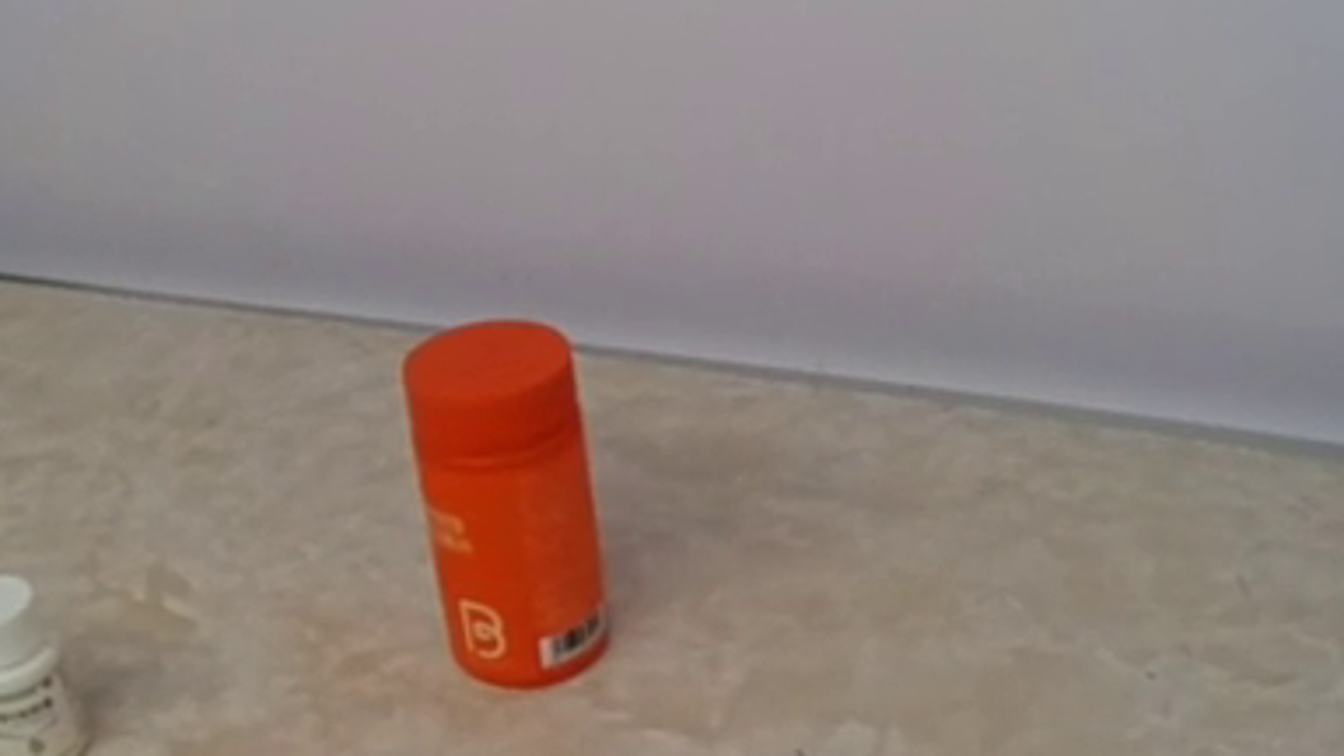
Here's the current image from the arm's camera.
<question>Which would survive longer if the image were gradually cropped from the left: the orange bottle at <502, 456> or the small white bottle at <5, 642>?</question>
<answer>the orange bottle</answer>
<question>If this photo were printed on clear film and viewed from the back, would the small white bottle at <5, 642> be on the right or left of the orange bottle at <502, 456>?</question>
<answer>right</answer>
